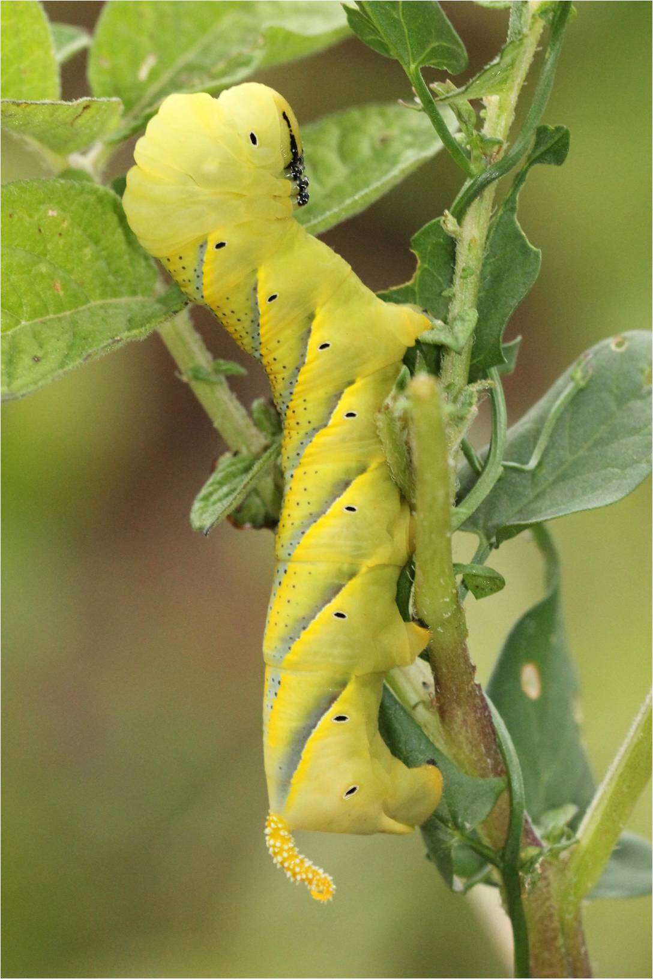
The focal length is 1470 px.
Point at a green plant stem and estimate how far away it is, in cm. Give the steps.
Pixel: (443, 591)
Endpoints: (417, 377), (470, 771)
Apparent size = √((470 − 417)² + (771 − 377)²) = 398 px
Physical size ≈ 4.7 cm
Distance from the camera = focal length × physical size ÷ apparent size = 1470 × 4.7 ÷ 398 = 17.4 cm
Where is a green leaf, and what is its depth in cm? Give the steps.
Pixel: (544, 700)
Endpoints: (538, 529), (549, 808)
Apparent size = √((549 − 538)² + (808 − 529)²) = 279 px
Physical size ≈ 4.4 cm
Distance from the camera = focal length × physical size ÷ apparent size = 1470 × 4.4 ÷ 279 = 23.2 cm
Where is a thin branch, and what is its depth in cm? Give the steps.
Pixel: (212, 390)
Endpoints: (168, 320), (254, 455)
Apparent size = √((254 − 168)² + (455 − 320)²) = 160 px
Physical size ≈ 2.2 cm
Distance from the camera = focal length × physical size ÷ apparent size = 1470 × 2.2 ÷ 160 = 20.2 cm
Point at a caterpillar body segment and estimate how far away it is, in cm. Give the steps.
Pixel: (329, 453)
Endpoints: (229, 89), (329, 894)
Apparent size = √((329 − 229)² + (894 − 89)²) = 811 px
Physical size ≈ 11.2 cm
Distance from the camera = focal length × physical size ÷ apparent size = 1470 × 11.2 ÷ 811 = 20.3 cm
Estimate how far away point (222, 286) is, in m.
0.206
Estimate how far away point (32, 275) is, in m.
0.186
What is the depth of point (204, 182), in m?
0.201
